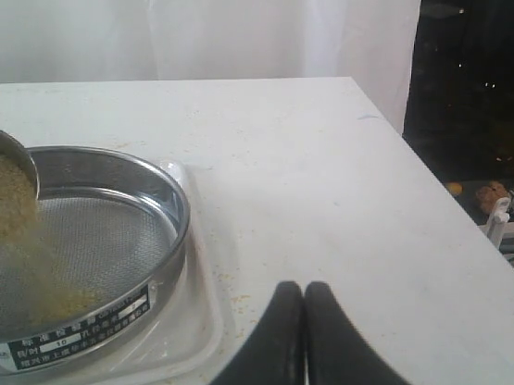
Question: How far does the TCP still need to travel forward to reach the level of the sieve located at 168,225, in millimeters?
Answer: Roughly 261 mm ahead of the tips.

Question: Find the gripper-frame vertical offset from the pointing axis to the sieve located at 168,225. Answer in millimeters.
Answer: In the gripper's own frame, the vertical correction needed to align with the sieve located at 168,225 is 88 mm down.

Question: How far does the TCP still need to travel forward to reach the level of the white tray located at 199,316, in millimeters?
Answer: Roughly 174 mm ahead of the tips.

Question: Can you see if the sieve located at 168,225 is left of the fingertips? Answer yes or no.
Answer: Yes.

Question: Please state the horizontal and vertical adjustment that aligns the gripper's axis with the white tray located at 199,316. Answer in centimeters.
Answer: Move 6.7 cm to the left and 12.0 cm down.

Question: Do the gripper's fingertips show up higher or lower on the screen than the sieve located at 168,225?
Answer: The gripper's fingertips are lower in the photo.

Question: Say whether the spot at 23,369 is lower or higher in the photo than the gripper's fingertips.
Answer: In the photo, the spot at 23,369 appears lower than the gripper's fingertips.

